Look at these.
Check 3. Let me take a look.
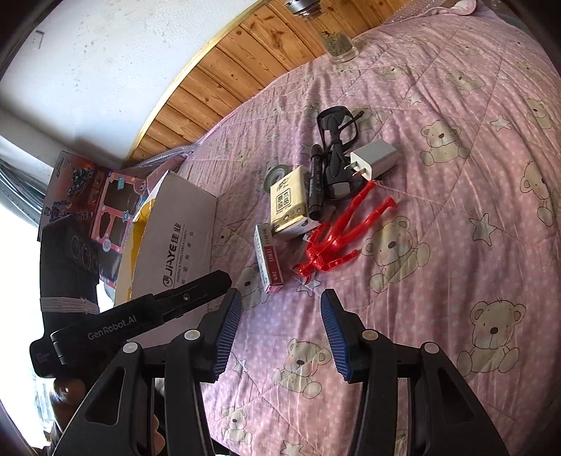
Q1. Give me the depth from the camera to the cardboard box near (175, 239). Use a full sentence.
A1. From the lens, the cardboard box near (175, 239) is about 31.3 cm away.

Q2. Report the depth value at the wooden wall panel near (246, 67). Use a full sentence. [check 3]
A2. The distance between the camera and the wooden wall panel near (246, 67) comes out to 47.3 cm.

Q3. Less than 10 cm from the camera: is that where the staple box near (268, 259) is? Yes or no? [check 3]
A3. No

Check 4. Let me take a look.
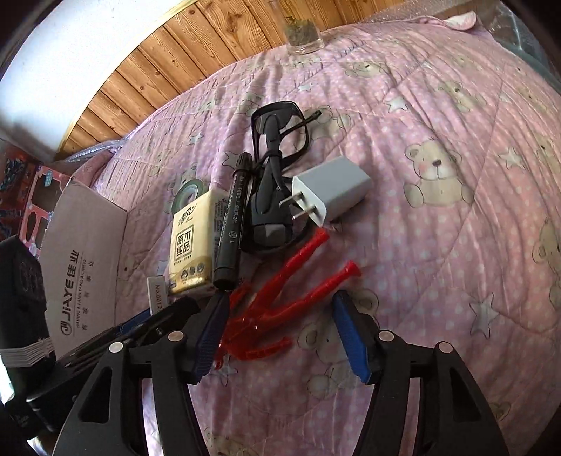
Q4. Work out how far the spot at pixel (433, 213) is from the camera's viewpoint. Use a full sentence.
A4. From where the picture was taken, the spot at pixel (433, 213) is about 11.2 cm away.

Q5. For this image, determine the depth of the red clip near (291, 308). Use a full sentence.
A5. The depth of the red clip near (291, 308) is 12.2 cm.

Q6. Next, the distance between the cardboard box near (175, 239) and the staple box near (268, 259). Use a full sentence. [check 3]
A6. The 3D distance between the cardboard box near (175, 239) and the staple box near (268, 259) comes to 18.1 cm.

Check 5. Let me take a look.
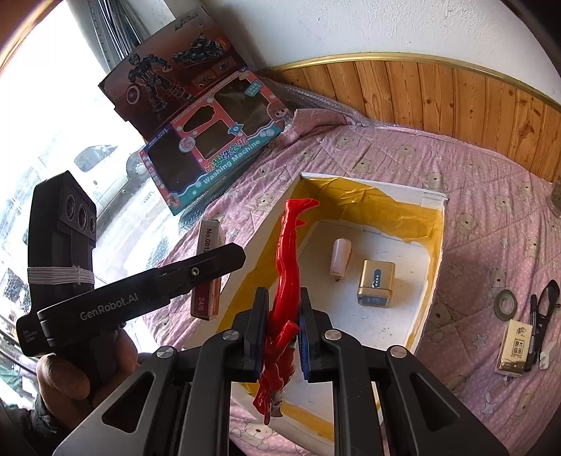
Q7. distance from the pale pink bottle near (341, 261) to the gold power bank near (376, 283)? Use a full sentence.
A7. The segment joining the pale pink bottle near (341, 261) and the gold power bank near (376, 283) has a length of 7.0 cm.

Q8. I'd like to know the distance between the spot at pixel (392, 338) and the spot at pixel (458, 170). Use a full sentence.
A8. The segment joining the spot at pixel (392, 338) and the spot at pixel (458, 170) has a length of 39.8 cm.

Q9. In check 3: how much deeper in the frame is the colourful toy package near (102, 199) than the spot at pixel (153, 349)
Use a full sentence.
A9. With the spot at pixel (153, 349) set to zero depth, the colourful toy package near (102, 199) sits at 65.2 cm.

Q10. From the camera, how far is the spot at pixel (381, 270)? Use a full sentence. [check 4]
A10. By my estimate, the spot at pixel (381, 270) is 11.6 cm from the camera.

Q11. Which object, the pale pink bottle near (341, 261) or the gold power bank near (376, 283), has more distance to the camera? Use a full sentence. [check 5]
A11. For the pale pink bottle near (341, 261) versus the gold power bank near (376, 283), the deeper object is the pale pink bottle.

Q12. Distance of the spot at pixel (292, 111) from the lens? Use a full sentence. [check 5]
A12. In camera coordinates, the spot at pixel (292, 111) has a depth of 60.8 cm.

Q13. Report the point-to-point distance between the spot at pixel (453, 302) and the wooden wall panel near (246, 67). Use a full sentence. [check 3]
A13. The real-world distance between the spot at pixel (453, 302) and the wooden wall panel near (246, 67) is approximately 68.5 cm.

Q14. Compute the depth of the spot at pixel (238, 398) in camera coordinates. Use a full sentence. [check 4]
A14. The depth of the spot at pixel (238, 398) is 11.6 cm.

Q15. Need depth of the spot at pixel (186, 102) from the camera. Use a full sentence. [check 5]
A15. Along the camera's viewing axis, the spot at pixel (186, 102) is 57.5 cm out.

